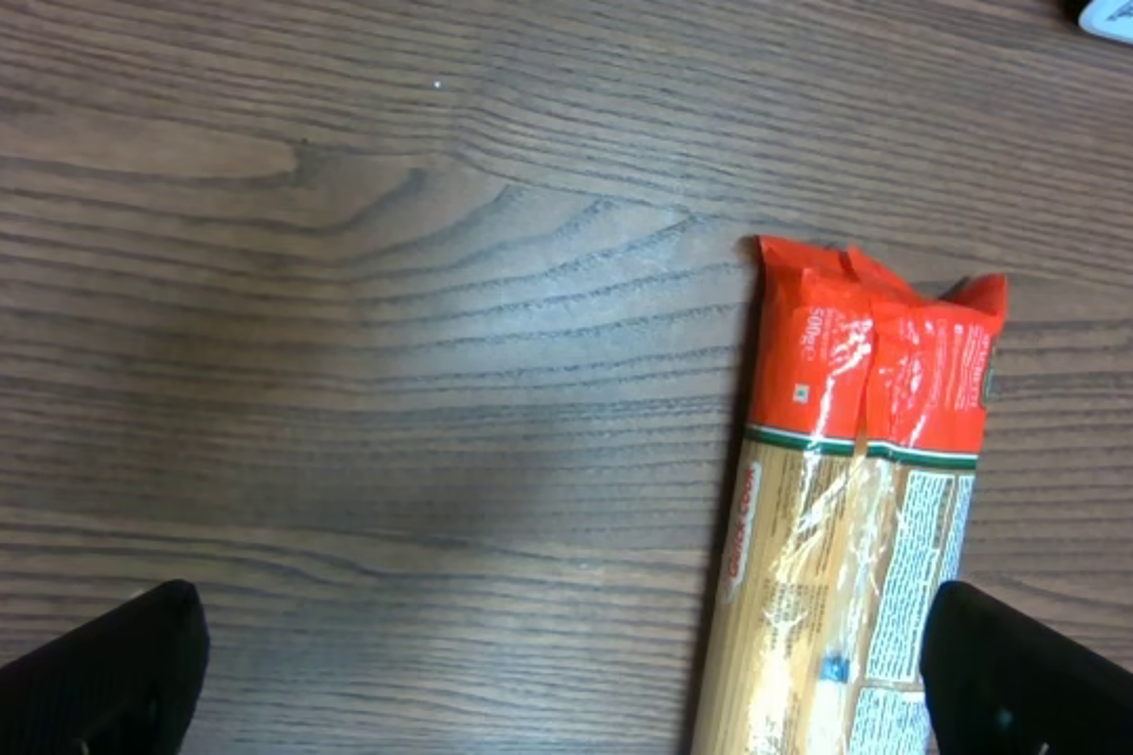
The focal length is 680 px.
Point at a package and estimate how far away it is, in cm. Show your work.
Location: (867, 418)
Opposite edges: (735, 496), (964, 527)
Apparent size = √((964 - 735)² + (527 - 496)²) = 231 px
Actual size ≈ 7.9 cm
Depth = focal length × actual size / apparent size = 680 × 7.9 / 231 = 23.3 cm
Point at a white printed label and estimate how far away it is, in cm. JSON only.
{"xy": [745, 502], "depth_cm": 23.2}
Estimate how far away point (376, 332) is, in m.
0.22
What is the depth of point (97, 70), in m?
0.20
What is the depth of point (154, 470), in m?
0.21
